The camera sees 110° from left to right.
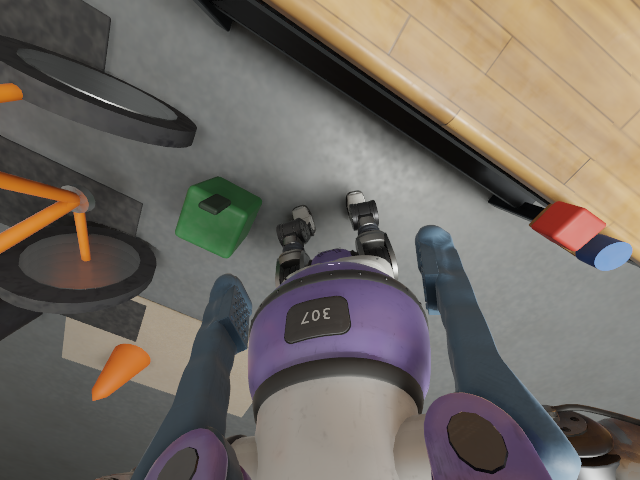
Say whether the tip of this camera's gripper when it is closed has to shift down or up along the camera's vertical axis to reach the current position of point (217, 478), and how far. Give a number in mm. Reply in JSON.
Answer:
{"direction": "down", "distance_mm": 35}

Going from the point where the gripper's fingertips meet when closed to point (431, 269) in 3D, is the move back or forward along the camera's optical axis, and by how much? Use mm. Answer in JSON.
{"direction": "back", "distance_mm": 43}

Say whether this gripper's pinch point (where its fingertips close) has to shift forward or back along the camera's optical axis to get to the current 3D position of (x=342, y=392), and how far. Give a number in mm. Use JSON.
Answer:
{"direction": "forward", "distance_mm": 164}

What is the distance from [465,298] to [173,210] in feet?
5.465

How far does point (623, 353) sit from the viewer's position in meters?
1.822

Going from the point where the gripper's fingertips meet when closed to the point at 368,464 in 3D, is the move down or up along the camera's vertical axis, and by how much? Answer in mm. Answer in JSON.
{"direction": "down", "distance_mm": 216}

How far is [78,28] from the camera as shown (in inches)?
41.23

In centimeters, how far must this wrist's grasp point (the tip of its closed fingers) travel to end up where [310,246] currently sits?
136.5

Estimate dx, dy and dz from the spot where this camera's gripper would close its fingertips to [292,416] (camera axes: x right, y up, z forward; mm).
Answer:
(-39, -209, 157)

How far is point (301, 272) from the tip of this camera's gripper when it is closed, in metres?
0.421

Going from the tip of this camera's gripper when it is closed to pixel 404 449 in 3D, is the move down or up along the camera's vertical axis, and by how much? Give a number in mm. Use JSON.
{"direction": "down", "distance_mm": 212}

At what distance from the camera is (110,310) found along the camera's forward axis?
175.4cm

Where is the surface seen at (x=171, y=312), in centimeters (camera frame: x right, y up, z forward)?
(-114.5, -55.9, 174.8)

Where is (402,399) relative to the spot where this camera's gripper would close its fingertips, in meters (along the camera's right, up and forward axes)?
(0.109, -0.201, 0.176)

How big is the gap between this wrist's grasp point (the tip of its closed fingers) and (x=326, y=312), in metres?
0.281

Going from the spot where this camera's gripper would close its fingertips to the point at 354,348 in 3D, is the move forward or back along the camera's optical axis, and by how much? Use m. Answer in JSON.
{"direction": "forward", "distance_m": 0.208}

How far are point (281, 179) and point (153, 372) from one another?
2136 mm

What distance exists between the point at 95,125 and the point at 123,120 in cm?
7.5

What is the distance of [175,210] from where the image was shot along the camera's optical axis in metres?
1.418

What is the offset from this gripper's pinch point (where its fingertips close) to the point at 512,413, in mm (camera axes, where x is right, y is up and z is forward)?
(36, -18, -88)
